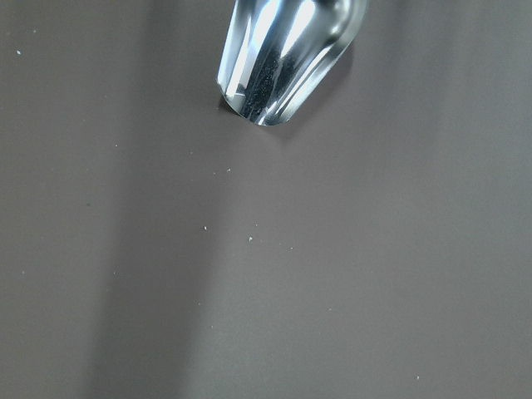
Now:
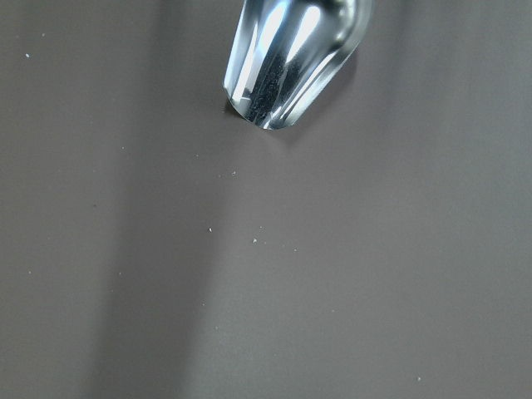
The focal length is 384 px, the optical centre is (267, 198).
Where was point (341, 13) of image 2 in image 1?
[336, 6]
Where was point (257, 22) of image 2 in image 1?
[250, 17]
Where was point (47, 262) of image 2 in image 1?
[41, 262]
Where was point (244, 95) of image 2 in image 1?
[238, 91]
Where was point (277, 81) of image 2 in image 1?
[271, 76]
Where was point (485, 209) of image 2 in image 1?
[483, 204]
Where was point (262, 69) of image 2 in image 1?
[256, 64]
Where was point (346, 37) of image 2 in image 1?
[341, 31]
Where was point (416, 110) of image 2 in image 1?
[413, 105]
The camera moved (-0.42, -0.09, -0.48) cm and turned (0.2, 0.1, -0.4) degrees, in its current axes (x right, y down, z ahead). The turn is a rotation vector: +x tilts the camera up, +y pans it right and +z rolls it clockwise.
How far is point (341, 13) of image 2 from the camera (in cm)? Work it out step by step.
Match in image 1: (336, 6)
Lens distortion: small
Corrected for the turn = (336, 6) rotated by (-0.2, -0.1, 0.4) degrees = (337, 8)
Shift in y = 8 - 13 = -5 px, too small to triangulate
Estimated depth ≈ 30.4 cm
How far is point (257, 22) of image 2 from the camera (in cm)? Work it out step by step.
Match in image 1: (250, 17)
Lens distortion: small
Corrected for the turn = (250, 17) rotated by (-0.2, -0.1, 0.4) degrees = (251, 19)
Shift in x = 251 - 257 = -6 px, too small to triangulate
Estimated depth ≈ 30.3 cm
